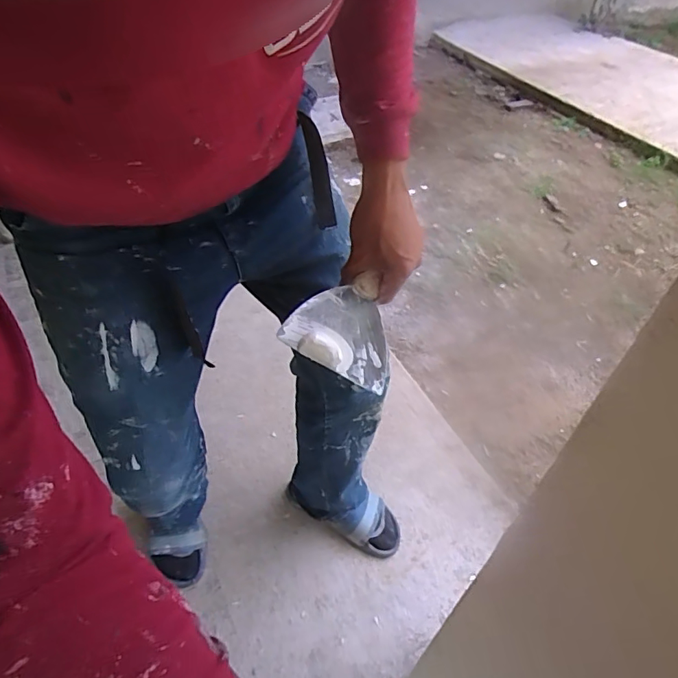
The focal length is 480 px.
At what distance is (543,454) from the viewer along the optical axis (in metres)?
1.336

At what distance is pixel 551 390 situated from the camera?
59.27 inches

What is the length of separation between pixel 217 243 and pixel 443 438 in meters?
0.836

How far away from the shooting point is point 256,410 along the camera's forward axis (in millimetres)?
1263

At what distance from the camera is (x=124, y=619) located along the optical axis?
21.5cm

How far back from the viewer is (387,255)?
523 mm

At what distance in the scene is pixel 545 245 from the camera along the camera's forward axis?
203.9 centimetres

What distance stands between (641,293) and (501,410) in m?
0.798

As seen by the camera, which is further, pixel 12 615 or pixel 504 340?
pixel 504 340

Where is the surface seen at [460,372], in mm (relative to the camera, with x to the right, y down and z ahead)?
(402, 112, 1585)

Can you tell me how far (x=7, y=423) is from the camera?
203mm

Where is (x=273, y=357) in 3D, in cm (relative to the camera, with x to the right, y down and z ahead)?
(-19.1, 5.3, 139.8)

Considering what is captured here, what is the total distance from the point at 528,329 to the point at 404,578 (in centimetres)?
105.0

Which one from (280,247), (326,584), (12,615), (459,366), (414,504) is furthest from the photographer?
(459,366)

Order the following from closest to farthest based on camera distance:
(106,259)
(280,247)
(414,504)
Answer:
(106,259), (280,247), (414,504)

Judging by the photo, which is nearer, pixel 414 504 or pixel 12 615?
pixel 12 615

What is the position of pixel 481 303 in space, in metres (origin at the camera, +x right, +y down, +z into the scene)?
(0.529, -0.131, 1.785)

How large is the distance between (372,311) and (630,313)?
5.123 ft

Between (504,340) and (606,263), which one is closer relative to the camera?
(504,340)

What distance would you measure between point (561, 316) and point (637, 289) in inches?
12.85

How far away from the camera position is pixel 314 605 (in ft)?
3.111

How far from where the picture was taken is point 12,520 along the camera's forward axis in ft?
0.657

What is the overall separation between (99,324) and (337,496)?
22.43 inches
